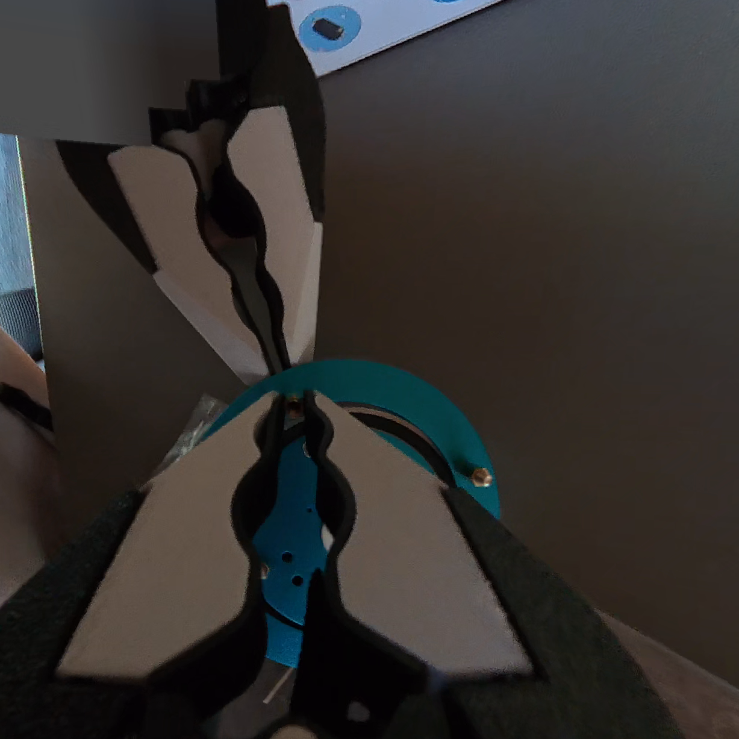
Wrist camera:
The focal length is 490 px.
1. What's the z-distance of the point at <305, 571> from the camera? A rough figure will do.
roughly 7in
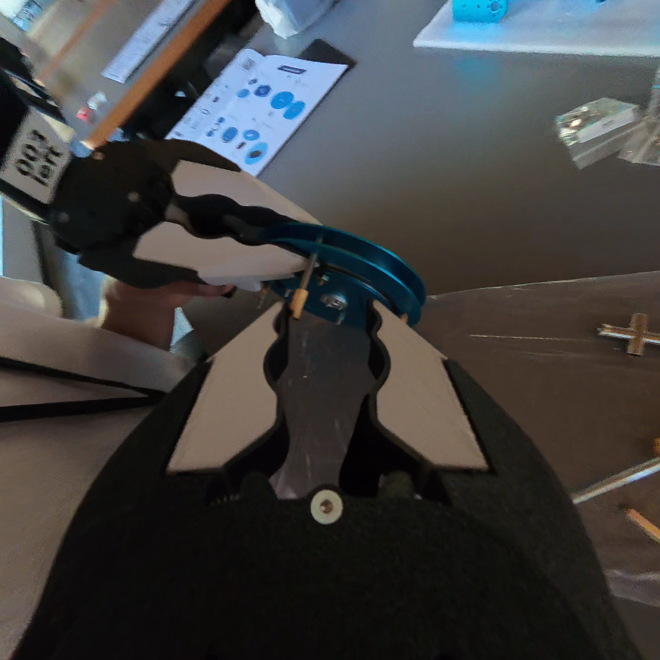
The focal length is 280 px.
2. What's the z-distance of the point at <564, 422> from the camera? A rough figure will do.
roughly 7in
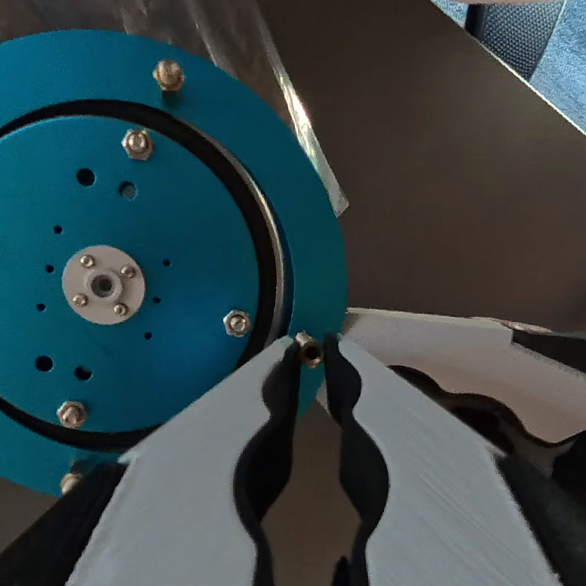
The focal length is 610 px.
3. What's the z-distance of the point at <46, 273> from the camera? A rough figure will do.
roughly 6in
